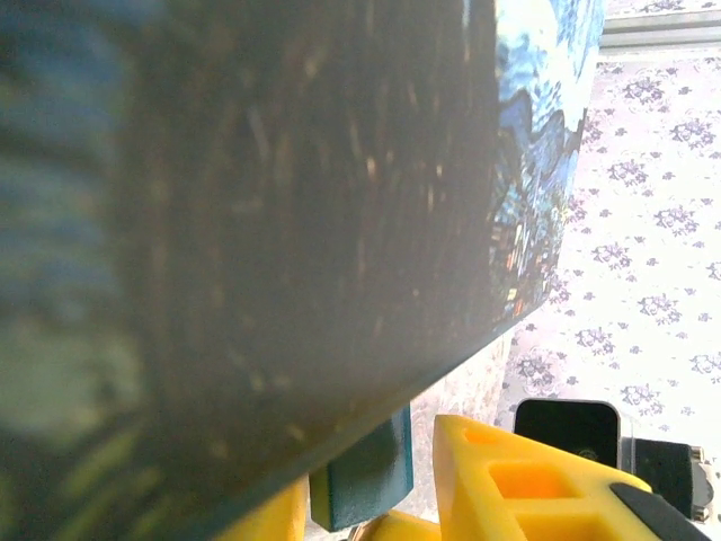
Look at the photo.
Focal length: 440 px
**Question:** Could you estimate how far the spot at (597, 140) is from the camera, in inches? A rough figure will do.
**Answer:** 24

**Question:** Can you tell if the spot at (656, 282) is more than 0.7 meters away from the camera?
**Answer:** No.

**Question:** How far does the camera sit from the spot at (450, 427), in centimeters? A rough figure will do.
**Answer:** 8

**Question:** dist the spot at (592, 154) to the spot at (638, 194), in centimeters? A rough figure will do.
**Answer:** 8

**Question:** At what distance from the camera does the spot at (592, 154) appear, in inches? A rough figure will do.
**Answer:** 24

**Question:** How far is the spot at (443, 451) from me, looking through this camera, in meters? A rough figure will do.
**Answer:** 0.08

